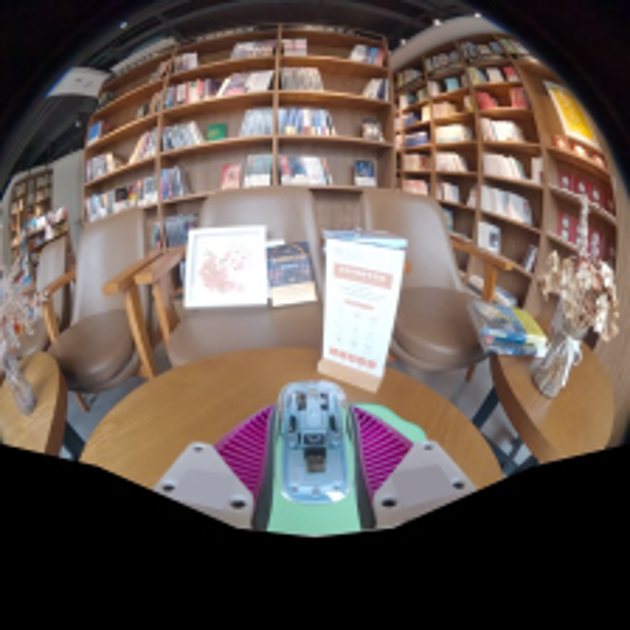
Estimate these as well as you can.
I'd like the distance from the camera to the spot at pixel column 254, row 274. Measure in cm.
It's 82.9 centimetres away.
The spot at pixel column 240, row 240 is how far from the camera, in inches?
Close to 32.4 inches.
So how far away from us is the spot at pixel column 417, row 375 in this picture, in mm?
Around 1219 millimetres.
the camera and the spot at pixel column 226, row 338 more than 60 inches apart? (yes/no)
no
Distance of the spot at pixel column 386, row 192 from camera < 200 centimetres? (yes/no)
yes
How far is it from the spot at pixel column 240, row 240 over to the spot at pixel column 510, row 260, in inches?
I'd say 93.6 inches.
